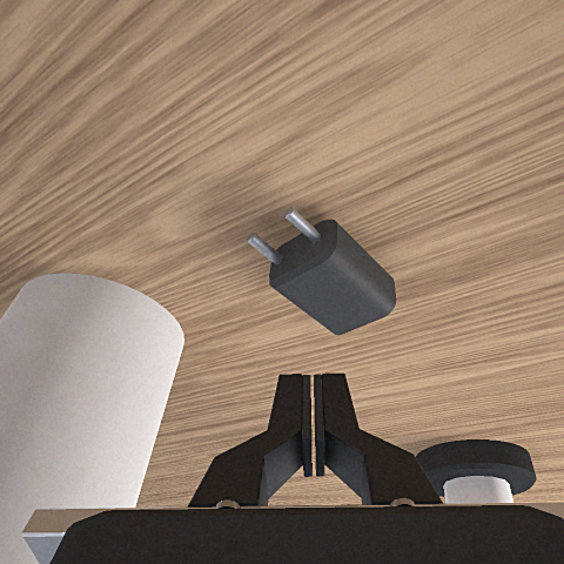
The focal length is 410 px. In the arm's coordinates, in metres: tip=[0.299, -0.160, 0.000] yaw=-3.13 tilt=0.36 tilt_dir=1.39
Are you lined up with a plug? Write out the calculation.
Plug: pixel (328, 275)
Spot straight below the gripper: (317, 295)
Error right in the picture ≈ 0.004 m
Error up in the picture ≈ 0.011 m
Picture right, in the arm's axes = (cos(yaw), sin(yaw)) = (cos(-3.13), sin(-3.13)) = (-1.000, -0.012)
Picture up, in the arm's axes = (-sin(yaw), cos(yaw)) = (0.012, -1.000)
Move = error right * picture right + error up * picture up = 0.004 * (-1.000, -0.012) + 0.011 * (0.012, -1.000) = (-0.004, -0.011) m
Target = tip + move = (0.299, -0.160) + (-0.004, -0.011) = (0.295, -0.171) m
Length of the move = sqrt((-0.004)^2 + (-0.011)^2) = 0.012 m
Lined up (within 0.02 m)? 0.012 < 0.02, so yes
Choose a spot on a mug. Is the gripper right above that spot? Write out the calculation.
Mug: pixel (48, 416)
Spot straight below the gripper: (317, 295)
Error right in the picture ≈ -0.097 m
Error up in the picture ≈ -0.022 m
Picture right, in the arm's axes = (cos(yaw), sin(yaw)) = (cos(-3.13), sin(-3.13)) = (-1.000, -0.012)
Picture up, in the arm's axes = (-sin(yaw), cos(yaw)) = (0.012, -1.000)
Move = error right * picture right + error up * picture up = -0.097 * (-1.000, -0.012) + (-0.022) * (0.012, -1.000) = (0.097, 0.023) m
Target = tip + move = (0.299, -0.160) + (0.097, 0.023) = (0.396, -0.137) m
Length of the move = sqrt(0.097^2 + 0.023^2) = 0.100 m
Lined up (within 0.02 m)? 0.100 >= 0.02, so no
